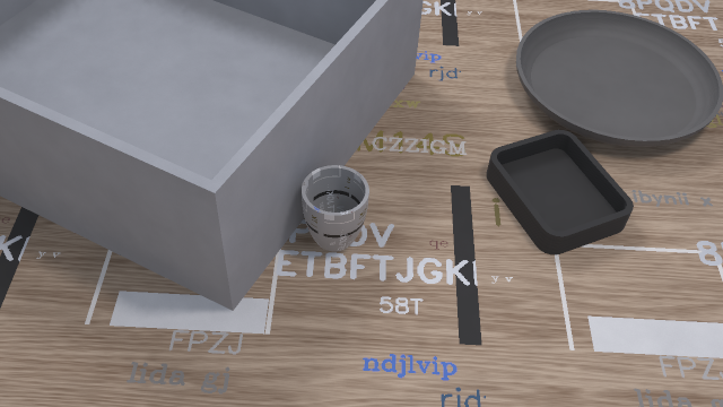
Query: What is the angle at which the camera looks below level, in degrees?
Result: 49°.
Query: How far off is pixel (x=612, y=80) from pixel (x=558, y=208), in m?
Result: 0.18 metres.
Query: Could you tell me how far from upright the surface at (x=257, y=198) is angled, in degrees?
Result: 0°.
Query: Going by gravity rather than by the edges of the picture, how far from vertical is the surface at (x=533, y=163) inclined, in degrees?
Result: 90°.
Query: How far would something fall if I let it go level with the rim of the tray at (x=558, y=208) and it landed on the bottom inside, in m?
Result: 0.02 metres.
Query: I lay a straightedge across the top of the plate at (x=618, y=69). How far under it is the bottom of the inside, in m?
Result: 0.02 metres.
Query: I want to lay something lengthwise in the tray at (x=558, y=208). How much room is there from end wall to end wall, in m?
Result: 0.09 metres.
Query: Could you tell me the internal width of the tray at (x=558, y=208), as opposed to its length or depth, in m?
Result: 0.07 metres.
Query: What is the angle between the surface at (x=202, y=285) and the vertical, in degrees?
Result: 0°.
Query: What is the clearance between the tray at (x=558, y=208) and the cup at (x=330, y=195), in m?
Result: 0.12 metres.
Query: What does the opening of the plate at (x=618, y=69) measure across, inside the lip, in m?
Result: 0.18 metres.
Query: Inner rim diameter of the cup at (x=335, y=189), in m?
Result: 0.04 metres.
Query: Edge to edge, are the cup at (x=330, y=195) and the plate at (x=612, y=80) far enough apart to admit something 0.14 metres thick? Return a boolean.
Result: True
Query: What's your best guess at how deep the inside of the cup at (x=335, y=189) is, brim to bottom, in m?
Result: 0.05 metres.
